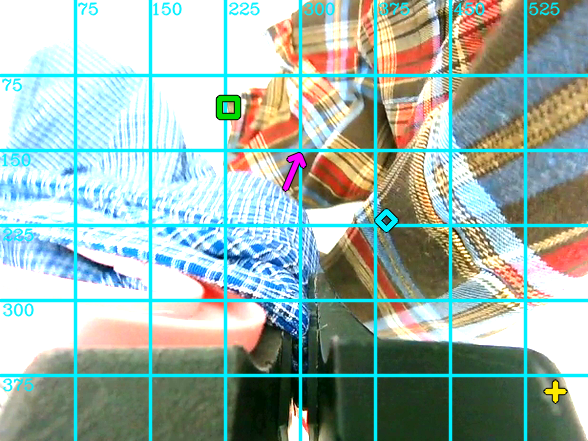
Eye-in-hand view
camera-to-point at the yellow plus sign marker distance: 31 millimeters
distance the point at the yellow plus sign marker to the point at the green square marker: 384 millimeters
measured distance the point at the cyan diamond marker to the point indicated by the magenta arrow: 215 millimeters
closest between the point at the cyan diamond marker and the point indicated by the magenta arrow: the point at the cyan diamond marker
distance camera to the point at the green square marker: 382 millimeters
